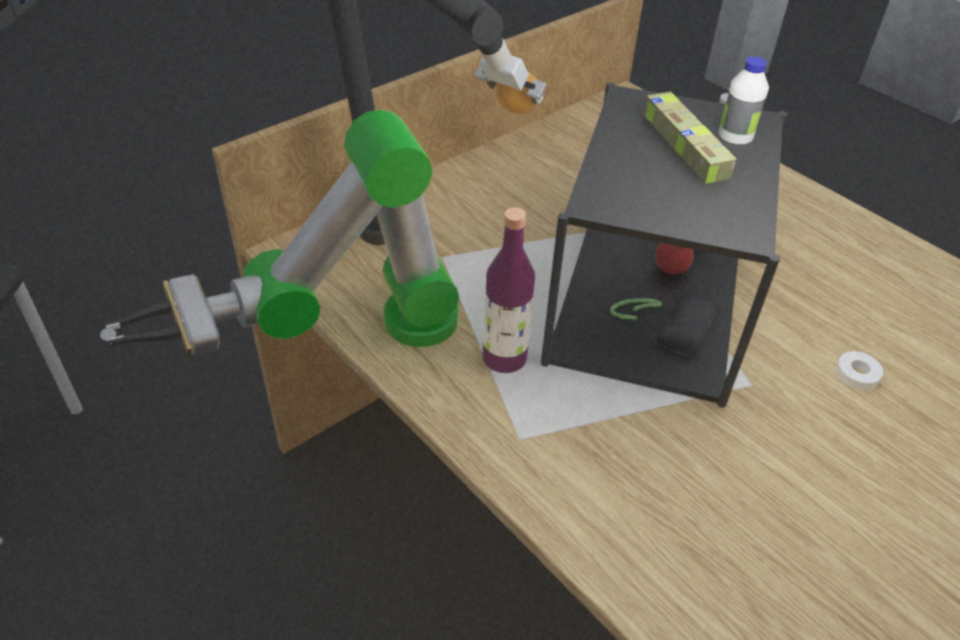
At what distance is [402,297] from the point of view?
1362 mm

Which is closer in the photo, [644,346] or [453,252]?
[644,346]

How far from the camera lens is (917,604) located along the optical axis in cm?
112.4

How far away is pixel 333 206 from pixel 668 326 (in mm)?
611

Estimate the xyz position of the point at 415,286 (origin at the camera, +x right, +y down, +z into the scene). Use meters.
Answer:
(-0.103, -0.054, 1.348)

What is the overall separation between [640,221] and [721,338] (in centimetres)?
36.2

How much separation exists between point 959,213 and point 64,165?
9.967 feet

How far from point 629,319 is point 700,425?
0.236 meters

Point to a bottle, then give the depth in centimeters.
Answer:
(508, 300), 127.7 centimeters

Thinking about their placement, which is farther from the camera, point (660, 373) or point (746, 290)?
point (746, 290)

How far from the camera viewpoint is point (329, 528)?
189.8cm

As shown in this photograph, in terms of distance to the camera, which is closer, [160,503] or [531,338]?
[531,338]

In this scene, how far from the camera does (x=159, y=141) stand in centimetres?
299.0

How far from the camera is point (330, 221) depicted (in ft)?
4.049

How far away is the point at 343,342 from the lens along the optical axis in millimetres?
1436

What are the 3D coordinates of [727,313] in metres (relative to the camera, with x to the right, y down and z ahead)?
(0.440, -0.012, 1.492)

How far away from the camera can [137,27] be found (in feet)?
11.838

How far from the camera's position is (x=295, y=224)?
165.0 cm
